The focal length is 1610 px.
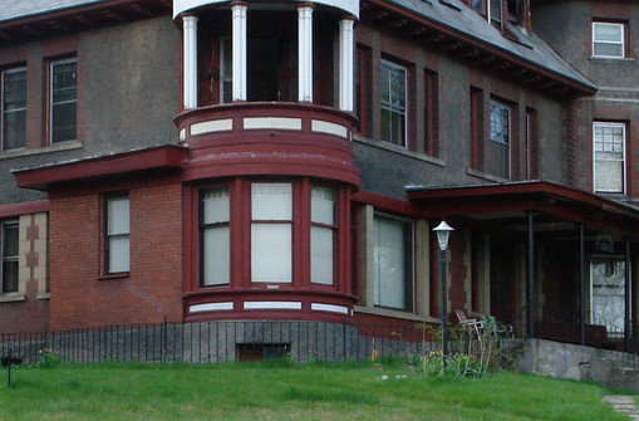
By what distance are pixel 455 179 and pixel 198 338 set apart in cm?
889

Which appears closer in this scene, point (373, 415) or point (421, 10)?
point (373, 415)

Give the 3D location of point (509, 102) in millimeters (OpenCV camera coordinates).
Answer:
(4557, -2602, 38917)

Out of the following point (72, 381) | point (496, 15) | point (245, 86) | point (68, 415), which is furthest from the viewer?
point (496, 15)

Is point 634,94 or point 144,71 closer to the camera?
point 144,71

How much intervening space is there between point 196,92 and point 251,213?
276 cm

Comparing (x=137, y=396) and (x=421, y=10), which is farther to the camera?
(x=421, y=10)

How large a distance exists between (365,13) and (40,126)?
738cm

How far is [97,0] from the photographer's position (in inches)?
1284

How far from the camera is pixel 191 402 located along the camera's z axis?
20624 millimetres

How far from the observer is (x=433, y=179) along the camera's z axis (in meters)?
35.3

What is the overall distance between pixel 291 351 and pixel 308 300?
1013mm

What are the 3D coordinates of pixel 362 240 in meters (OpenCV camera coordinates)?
(0.85, 0.60, 32.52)

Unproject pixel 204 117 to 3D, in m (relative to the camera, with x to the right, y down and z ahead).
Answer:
(-2.18, -1.76, 30.37)

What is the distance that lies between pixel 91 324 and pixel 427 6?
10367 millimetres

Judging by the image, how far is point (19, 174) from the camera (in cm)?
3242

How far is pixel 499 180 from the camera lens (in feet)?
126

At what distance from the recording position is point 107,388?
21991 millimetres

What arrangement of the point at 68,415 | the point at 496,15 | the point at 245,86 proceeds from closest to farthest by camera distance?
the point at 68,415, the point at 245,86, the point at 496,15

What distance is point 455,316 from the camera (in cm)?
3520

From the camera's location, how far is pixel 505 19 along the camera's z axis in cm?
4057

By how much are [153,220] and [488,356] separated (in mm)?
6894

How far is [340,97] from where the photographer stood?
31.0 meters
